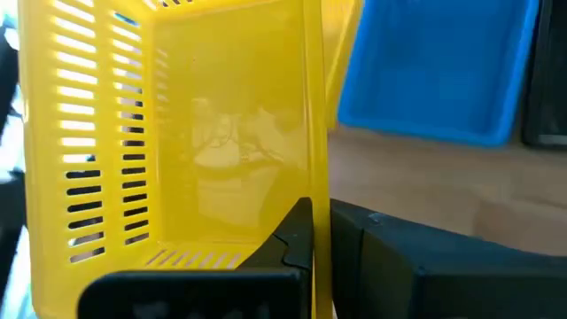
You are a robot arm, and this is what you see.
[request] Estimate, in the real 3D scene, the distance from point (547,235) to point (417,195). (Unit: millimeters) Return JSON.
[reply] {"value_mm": 104}
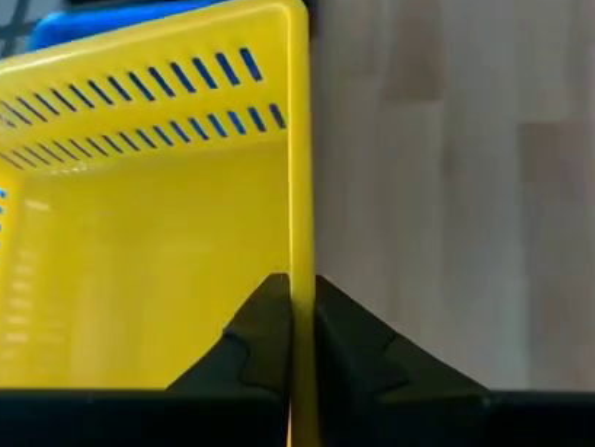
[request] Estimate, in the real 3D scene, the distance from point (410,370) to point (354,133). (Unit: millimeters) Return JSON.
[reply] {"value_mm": 276}
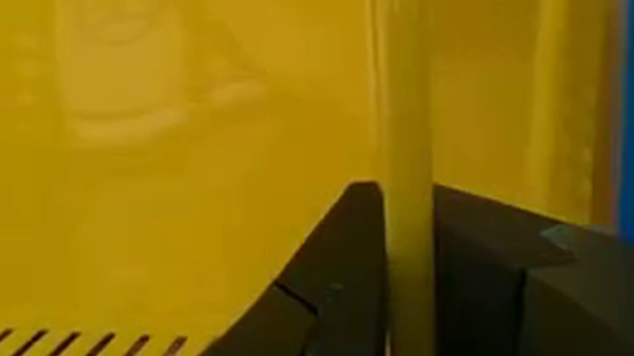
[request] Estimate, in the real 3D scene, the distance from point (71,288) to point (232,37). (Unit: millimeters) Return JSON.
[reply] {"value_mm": 70}
